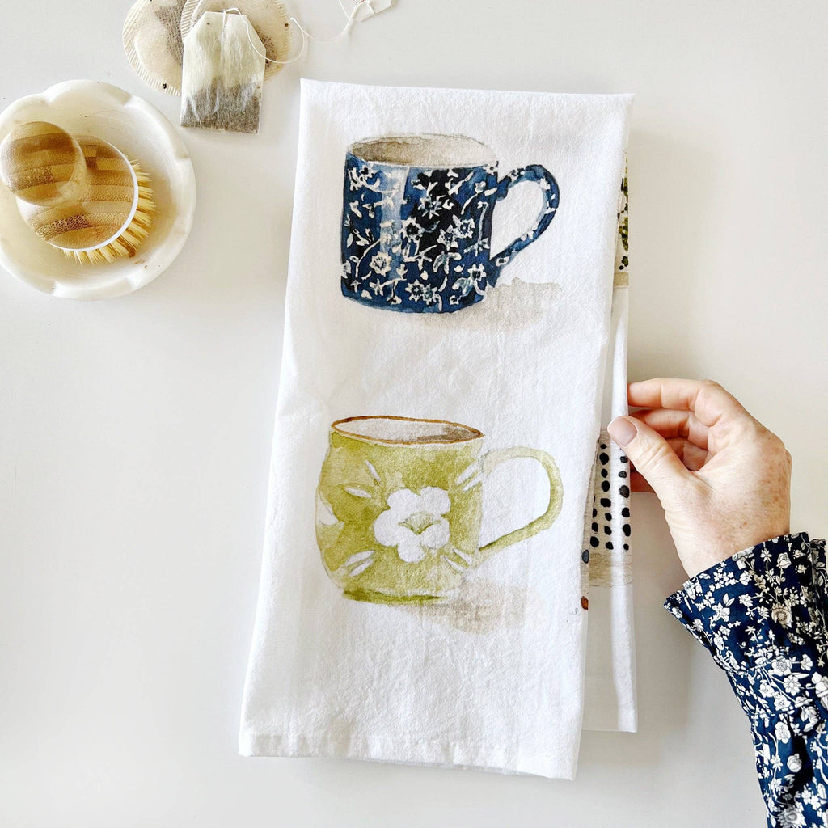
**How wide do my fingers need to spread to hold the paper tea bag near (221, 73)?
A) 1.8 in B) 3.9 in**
A

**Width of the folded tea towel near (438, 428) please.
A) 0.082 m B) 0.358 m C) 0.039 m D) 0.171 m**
D

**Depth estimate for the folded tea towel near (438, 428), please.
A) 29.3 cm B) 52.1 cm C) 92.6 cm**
B

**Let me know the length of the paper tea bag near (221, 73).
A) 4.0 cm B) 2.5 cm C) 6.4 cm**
C

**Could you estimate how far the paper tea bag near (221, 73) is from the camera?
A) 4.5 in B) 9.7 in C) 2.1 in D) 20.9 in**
D

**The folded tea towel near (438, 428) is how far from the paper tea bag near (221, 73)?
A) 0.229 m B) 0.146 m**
A

